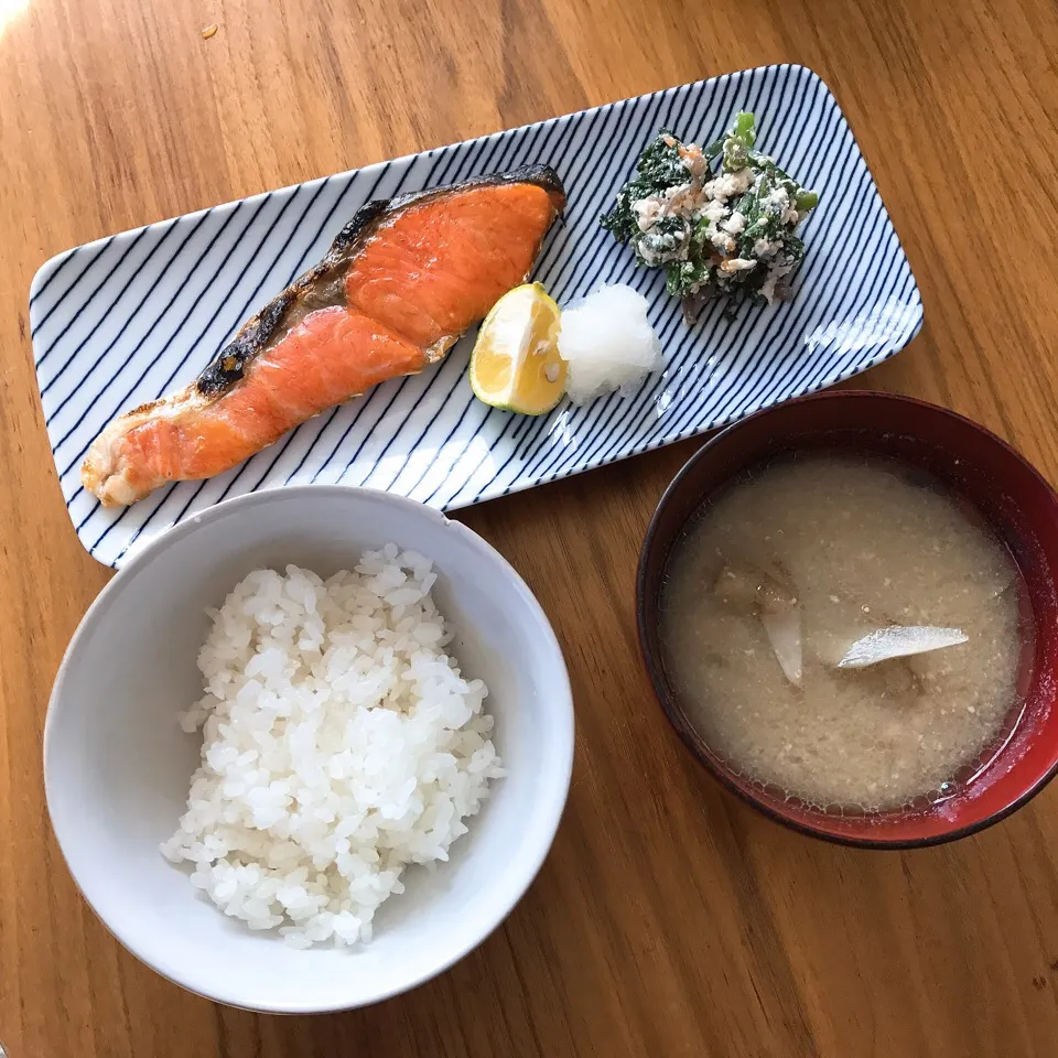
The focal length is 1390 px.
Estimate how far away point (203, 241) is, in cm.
36.3
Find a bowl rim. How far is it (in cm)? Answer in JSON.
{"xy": [557, 788], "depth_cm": 30.1}
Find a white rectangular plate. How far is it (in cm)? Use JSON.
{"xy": [433, 417], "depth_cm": 36.6}
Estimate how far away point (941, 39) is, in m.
0.38
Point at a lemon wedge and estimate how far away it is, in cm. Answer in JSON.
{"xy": [519, 353], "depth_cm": 35.3}
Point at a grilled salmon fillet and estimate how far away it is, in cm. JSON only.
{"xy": [338, 328], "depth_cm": 36.5}
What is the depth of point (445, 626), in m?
0.33
